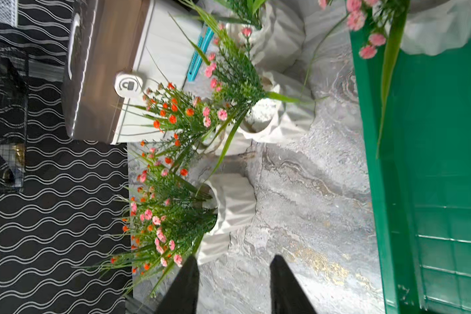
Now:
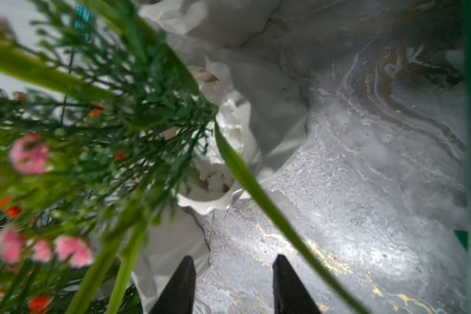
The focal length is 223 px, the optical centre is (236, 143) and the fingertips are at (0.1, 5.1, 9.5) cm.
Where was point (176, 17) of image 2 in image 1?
[252, 57]
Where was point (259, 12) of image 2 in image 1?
[290, 57]
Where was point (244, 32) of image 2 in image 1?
[283, 65]
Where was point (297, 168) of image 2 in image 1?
[310, 136]
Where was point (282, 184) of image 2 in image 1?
[302, 146]
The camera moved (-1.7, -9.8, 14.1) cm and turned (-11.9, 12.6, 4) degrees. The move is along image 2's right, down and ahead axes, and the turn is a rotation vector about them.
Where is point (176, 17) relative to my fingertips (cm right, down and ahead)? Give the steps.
Match in image 1: (252, 57)
Lens distortion: small, but non-square pixels can throw off triangulation
Depth ≈ 12.5 cm
Right of the camera ≈ -3.3 cm
Down from the camera ≈ -6.6 cm
From the fingertips = (right, down, depth) - fingertips = (-3.3, -6.6, 12.5) - (0.1, 5.1, 9.5) = (-3.4, -11.7, 3.0) cm
Between the fingers? no
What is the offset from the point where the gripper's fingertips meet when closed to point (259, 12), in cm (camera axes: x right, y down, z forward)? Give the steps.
Match in image 1: (290, 57)
Lens distortion: small
Corrected for the turn = (290, 57) rotated by (11.9, -12.6, -4) degrees = (235, -1)
Disparity in x = 235 - 259 = -24 px
Pixels from centre = 235 - 236 = -1 px
Depth = (focal length · move right - pixels from centre · move ahead) / disparity = (223 · (-1.7) - (-1) · 14.1) / (-24) = (-379.1 - (-14.1)) / (-24) = -365 / (-24) = 15.2 cm
Right of the camera ≈ 1.6 cm
Down from the camera ≈ -8.3 cm
From the fingertips = (right, down, depth) - fingertips = (1.6, -8.3, 15.2) - (0.1, 5.1, 9.5) = (1.5, -13.4, 5.7) cm
Between the fingers? no
